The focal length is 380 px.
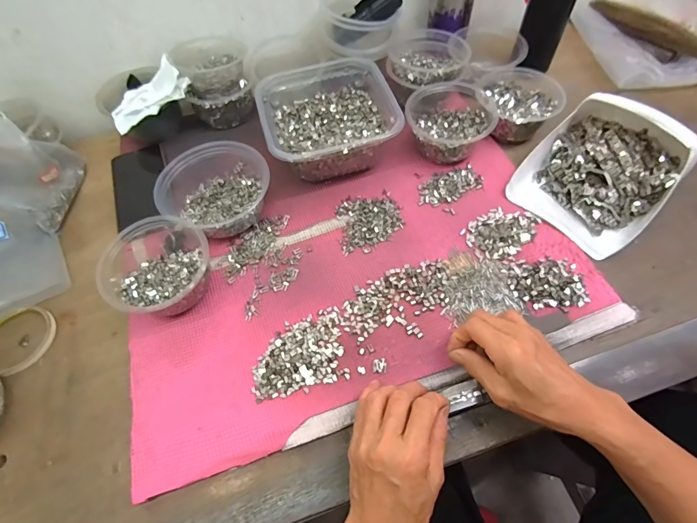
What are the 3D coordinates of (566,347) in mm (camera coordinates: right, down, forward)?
(230, 91, 401)

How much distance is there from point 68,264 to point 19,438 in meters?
0.20

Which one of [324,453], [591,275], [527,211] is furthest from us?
[527,211]

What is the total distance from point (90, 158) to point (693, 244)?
82.8 centimetres

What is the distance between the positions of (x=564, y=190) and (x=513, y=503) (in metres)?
0.80

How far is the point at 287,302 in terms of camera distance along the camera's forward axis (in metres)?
0.44

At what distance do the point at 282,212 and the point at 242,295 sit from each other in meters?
0.12

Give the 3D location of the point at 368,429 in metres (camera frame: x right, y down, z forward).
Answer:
(0.017, 0.139, 0.316)

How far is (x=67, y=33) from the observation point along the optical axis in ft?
1.70

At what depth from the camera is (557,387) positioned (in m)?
0.30

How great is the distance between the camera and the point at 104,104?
0.55m

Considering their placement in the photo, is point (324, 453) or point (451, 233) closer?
point (324, 453)

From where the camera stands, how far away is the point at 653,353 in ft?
1.28

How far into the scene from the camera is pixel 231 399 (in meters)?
0.39

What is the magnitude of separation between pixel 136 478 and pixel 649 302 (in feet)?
1.80

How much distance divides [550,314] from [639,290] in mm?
112

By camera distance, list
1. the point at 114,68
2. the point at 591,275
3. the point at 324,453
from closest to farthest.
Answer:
the point at 324,453 → the point at 591,275 → the point at 114,68

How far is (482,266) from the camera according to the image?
44.2 centimetres

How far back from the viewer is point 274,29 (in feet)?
1.96

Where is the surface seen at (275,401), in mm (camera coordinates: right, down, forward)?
(-73, 139, 381)

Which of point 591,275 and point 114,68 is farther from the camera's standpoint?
point 114,68

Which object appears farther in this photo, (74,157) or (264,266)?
(74,157)

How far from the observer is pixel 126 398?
40.5 centimetres
